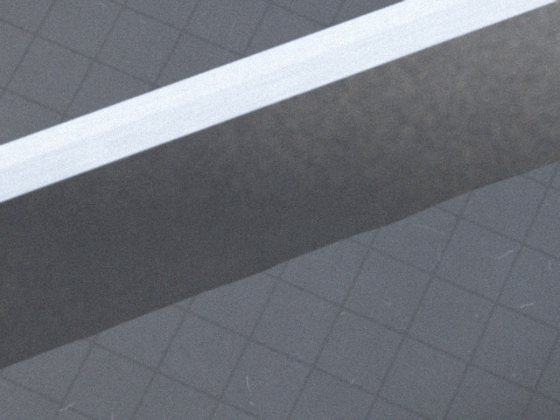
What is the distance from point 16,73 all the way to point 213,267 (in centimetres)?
31.7

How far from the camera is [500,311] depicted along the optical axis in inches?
38.02

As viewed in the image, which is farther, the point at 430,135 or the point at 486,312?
the point at 486,312

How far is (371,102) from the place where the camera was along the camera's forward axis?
0.647 m

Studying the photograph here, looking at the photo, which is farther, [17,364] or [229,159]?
[17,364]

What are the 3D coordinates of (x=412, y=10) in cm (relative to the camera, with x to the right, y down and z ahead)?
(4.1, -6.1, 62.7)

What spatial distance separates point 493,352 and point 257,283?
116 mm

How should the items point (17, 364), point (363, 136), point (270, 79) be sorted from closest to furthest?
point (270, 79) → point (363, 136) → point (17, 364)

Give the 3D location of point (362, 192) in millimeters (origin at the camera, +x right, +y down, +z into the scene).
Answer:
(29, -6, 715)

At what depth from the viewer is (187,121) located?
61.4 cm

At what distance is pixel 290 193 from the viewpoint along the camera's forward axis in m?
0.689

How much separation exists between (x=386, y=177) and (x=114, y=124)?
0.428 feet

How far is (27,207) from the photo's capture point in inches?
24.31

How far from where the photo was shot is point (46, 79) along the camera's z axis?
1.008m

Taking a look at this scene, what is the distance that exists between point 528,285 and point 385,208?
25.0 cm

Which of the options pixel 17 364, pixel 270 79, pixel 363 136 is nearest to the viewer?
pixel 270 79

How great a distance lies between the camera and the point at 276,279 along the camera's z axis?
971 mm

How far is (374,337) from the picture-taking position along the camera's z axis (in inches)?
37.82

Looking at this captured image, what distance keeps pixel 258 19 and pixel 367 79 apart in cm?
39.6

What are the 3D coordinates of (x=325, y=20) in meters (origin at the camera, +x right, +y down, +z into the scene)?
(0.022, -0.094, 1.020)

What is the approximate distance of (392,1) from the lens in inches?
40.31

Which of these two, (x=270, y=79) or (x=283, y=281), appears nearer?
(x=270, y=79)

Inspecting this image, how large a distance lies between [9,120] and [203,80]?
1.298 ft
